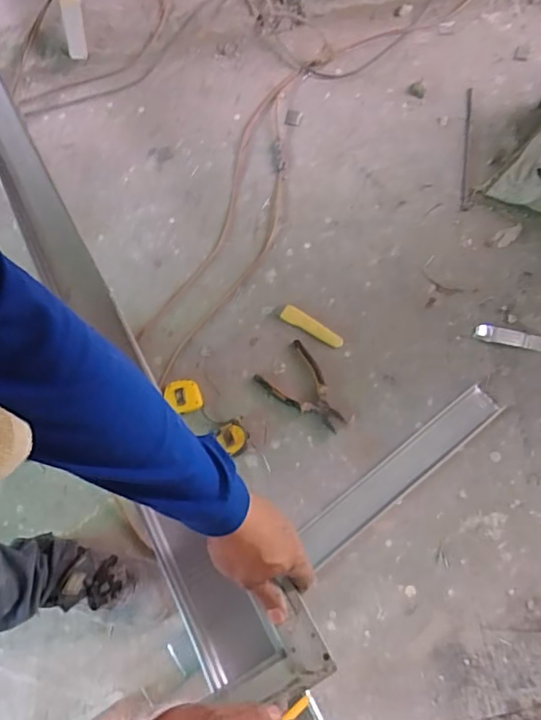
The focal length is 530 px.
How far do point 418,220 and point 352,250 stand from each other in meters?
0.16

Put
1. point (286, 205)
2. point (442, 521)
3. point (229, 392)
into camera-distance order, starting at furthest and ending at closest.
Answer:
point (286, 205) > point (229, 392) > point (442, 521)

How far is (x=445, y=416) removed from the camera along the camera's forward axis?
1.01 meters

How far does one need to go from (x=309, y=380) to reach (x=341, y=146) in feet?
1.83

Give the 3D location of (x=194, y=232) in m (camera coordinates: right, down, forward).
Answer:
(-0.166, -0.277, 1.160)

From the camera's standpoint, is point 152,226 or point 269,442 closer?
point 269,442

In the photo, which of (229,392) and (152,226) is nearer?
(229,392)

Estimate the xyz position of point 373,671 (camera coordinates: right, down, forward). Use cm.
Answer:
(17.3, 52.2, 89.2)

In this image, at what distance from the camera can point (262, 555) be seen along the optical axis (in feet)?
1.45

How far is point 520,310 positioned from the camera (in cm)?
107.8

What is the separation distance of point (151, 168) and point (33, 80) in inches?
15.52

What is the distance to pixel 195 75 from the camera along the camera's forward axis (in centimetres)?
127.3

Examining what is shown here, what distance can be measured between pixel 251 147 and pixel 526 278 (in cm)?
66.2

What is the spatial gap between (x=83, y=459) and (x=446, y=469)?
791 mm

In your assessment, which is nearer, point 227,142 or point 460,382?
point 460,382

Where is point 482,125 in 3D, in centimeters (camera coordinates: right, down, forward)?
(48.2, -53.4, 121.2)

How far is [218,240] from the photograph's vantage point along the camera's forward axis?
115.0 cm

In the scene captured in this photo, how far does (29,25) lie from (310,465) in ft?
3.96

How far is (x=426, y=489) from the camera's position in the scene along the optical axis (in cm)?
97.1

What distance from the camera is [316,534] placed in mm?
947

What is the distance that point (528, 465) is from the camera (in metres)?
0.98

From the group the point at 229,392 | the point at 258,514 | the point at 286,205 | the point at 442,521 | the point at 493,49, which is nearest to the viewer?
the point at 258,514

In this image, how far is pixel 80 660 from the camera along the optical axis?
3.004ft
